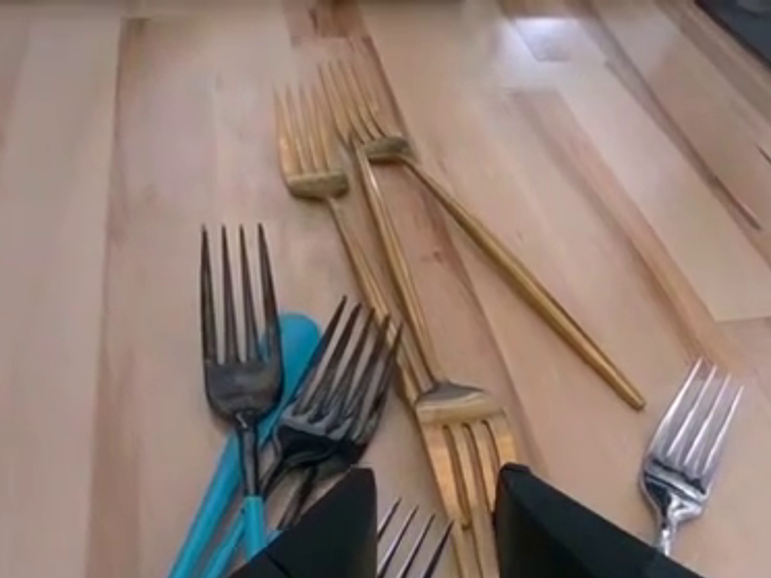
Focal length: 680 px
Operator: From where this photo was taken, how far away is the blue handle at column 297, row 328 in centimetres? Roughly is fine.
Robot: 24
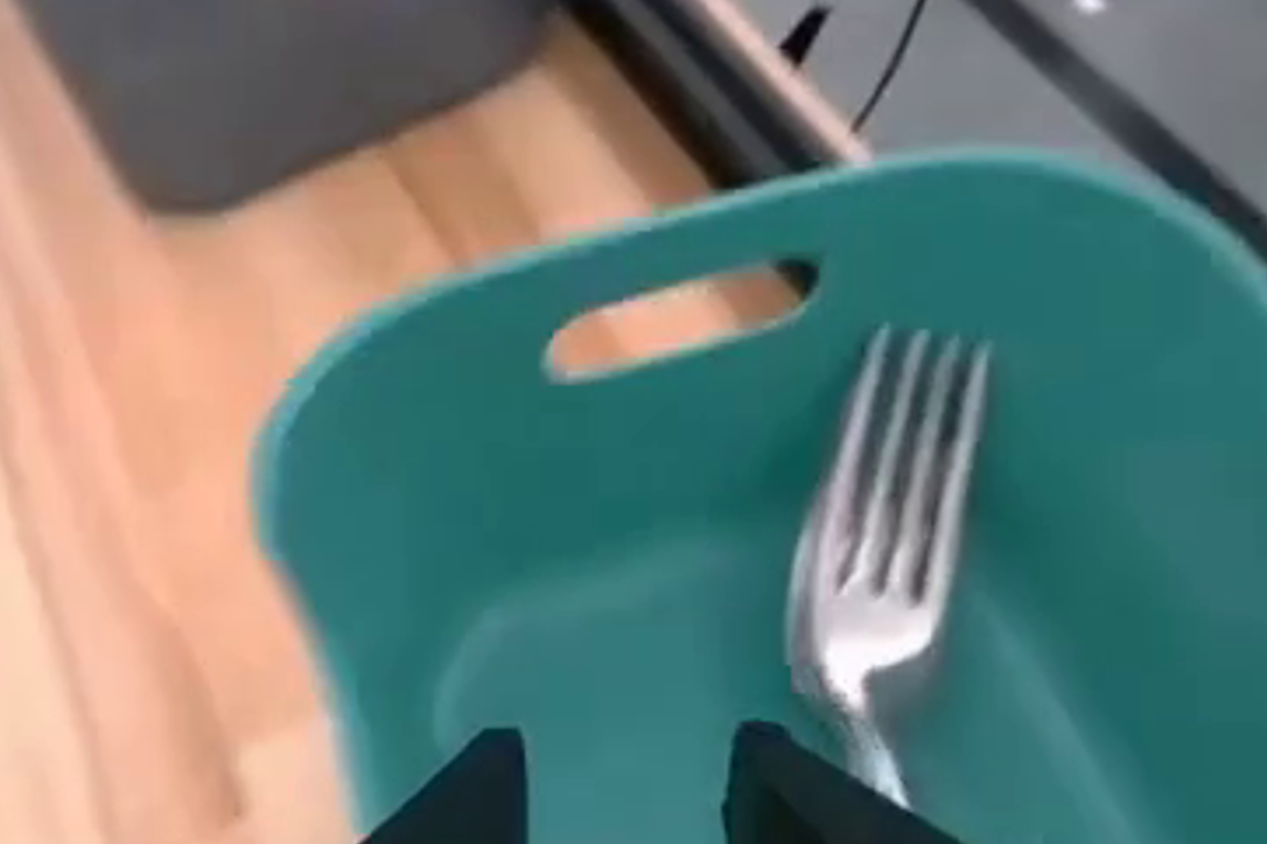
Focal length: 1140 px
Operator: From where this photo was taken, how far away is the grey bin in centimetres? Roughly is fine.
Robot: 30
